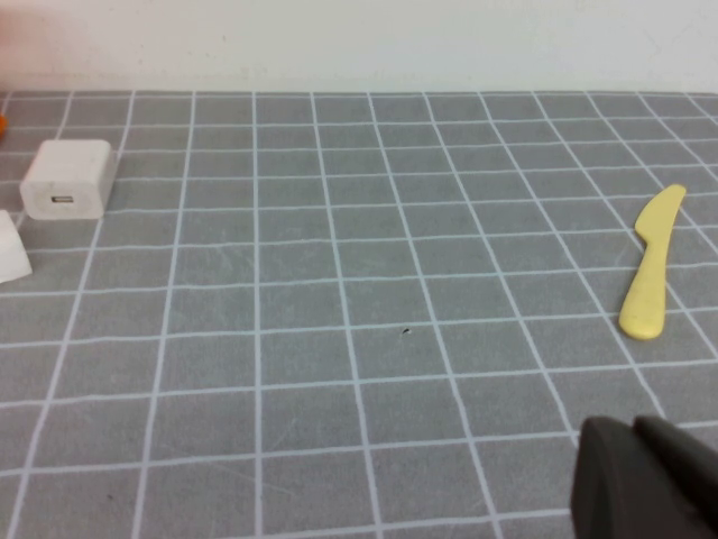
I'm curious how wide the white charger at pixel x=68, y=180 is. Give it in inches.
2.1 in

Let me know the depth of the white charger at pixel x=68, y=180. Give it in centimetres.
42.5 cm

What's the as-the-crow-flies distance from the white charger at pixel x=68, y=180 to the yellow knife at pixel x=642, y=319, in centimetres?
35.5 cm

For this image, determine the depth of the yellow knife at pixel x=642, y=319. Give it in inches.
15.6 in

